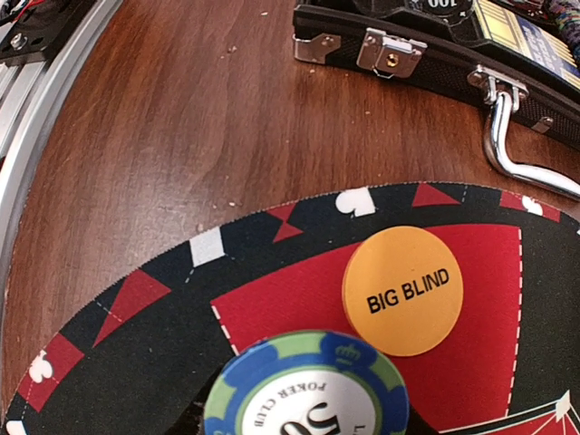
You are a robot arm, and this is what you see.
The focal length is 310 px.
Checking: how far is point (372, 111) from my camera right now? Report lengths in mm.
132 millimetres
Estimate the distance between the camera and point (139, 362). Report lengths in mm.
94 millimetres
How far into the scene is point (403, 24), counting from the camera? Report lengths in mm.
108 millimetres
How much farther from the camera is point (168, 82) than point (36, 240)? Report lengths in mm.
25 millimetres
How far away from the viewer does point (328, 119) sit? Report lengths in mm.
129 millimetres
Give the 3D distance separating point (403, 24) and point (168, 82). Report lengths in mm.
111 millimetres
Depth of point (537, 43) from the viewer? Report lengths in mm.
134 millimetres
